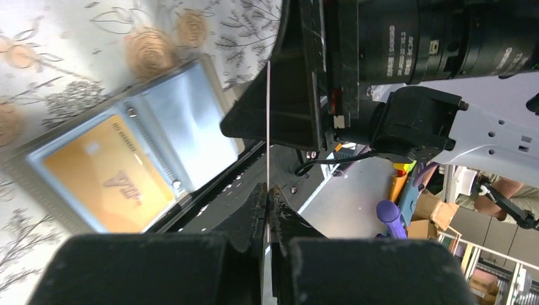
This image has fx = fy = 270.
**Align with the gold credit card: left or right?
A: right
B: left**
B

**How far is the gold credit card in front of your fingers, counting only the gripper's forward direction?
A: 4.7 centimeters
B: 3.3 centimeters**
B

